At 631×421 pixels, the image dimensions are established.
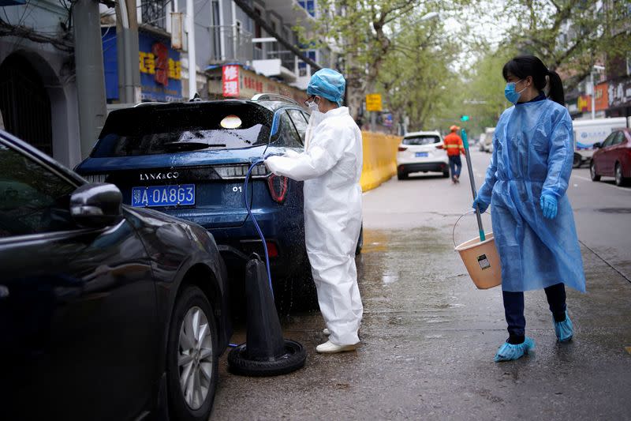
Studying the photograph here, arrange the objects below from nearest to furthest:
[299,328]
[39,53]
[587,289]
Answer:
[299,328], [587,289], [39,53]

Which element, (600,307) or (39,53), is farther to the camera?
(39,53)

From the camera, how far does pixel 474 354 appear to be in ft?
14.6

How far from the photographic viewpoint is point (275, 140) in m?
5.06

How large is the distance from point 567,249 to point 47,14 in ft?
39.0

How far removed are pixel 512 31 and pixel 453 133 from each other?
16.8 m

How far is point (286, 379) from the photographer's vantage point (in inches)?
162

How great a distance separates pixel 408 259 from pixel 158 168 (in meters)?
4.19

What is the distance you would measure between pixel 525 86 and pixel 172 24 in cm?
1232

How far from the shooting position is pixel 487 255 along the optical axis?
444 cm

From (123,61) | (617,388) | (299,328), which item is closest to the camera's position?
(617,388)

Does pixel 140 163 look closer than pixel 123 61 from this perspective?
Yes

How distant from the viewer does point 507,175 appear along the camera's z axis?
4332 mm

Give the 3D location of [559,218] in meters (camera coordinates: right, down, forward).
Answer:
(1.46, 0.05, 4.25)

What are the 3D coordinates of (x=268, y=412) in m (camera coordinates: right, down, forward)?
(-0.24, 1.02, 3.59)

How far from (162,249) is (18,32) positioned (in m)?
10.4

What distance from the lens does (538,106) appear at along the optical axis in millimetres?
4297

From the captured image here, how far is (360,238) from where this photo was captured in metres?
8.41

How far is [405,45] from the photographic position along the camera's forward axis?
41.2m

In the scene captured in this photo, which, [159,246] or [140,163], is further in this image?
[140,163]

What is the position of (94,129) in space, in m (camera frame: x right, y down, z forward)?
(-2.54, -0.92, 8.13)

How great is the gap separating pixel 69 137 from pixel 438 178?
47.1ft

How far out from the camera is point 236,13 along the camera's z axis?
26969 millimetres
